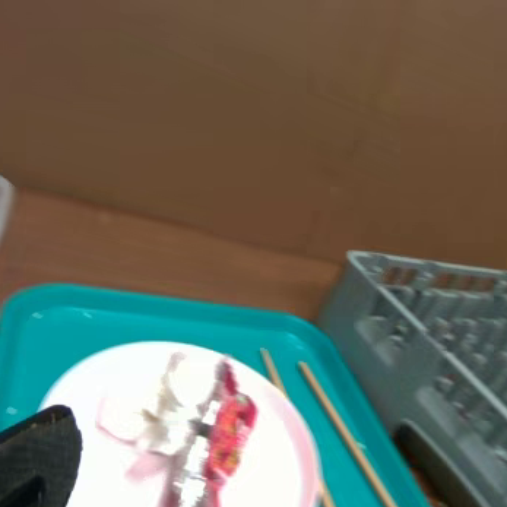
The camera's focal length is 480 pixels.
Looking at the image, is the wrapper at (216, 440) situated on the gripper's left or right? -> Left.
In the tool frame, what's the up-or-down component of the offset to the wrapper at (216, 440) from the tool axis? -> Down by 16.2 cm.
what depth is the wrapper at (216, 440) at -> Approximately 30.2 cm.
